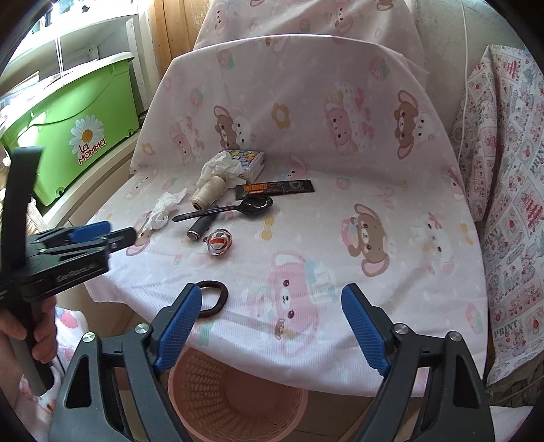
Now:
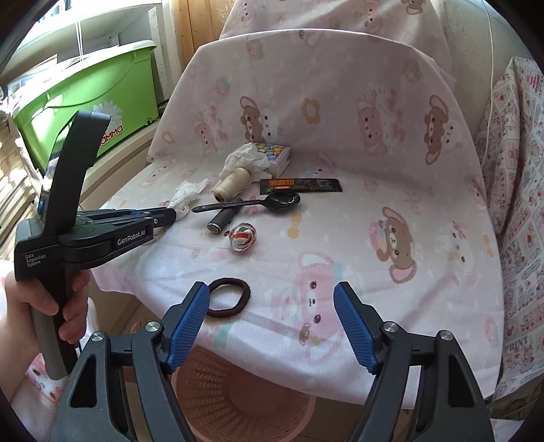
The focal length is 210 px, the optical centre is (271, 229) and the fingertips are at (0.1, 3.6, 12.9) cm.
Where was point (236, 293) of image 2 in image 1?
[215, 294]
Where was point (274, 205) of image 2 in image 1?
[248, 210]
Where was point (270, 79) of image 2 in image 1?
[241, 87]
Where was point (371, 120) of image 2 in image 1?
[340, 120]
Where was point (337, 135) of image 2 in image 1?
[307, 137]
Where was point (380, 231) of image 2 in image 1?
[351, 227]
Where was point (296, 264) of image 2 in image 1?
[269, 264]
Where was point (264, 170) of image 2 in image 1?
[239, 177]
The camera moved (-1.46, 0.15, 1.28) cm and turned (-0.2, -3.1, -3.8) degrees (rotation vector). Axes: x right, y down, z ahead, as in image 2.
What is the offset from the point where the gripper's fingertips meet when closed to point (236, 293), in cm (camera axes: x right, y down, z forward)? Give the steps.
Same point in image 1: (215, 294)
Lens distortion: too large to triangulate
Estimated depth: about 16.3 cm
Right of the camera: about -2.9 cm
Down from the camera: about 5.2 cm
From the fingertips = (right, down, depth) - fingertips = (-2.9, 5.2, 16.3) - (0.1, 3.6, 12.9) = (-3.0, 1.6, 3.4) cm
If I closed now, would that point be between the fingertips? no
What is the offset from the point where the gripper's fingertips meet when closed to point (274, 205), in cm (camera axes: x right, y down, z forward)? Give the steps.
Same point in image 1: (248, 210)
Lens distortion: small
Without the rotation = (248, 210) rotated by (0.2, 3.1, 3.8) degrees = (261, 208)
Disparity in x = 261 - 274 = -13 px
Pixels from centre = 261 - 271 = -10 px
Depth = (focal length * move right - pixels from centre * move ahead) / disparity = (210 * (-1.46) - (-10) * 1.28) / (-13) = (-306.6 - (-12.8)) / (-13) = -293.8 / (-13) = 22.6 cm
Right of the camera = (x - centre x) * depth / focal length = (274 - 271) * 22.6 / 210 = 0.3 cm
Down from the camera = (y - centre y) * depth / focal length = (205 - 229) * 22.6 / 210 = -2.6 cm
From the fingertips = (right, down, depth) - fingertips = (0.3, -2.6, 22.6) - (0.1, 3.6, 12.9) = (0.2, -6.2, 9.7) cm
If I closed now, would that point be between the fingertips? no
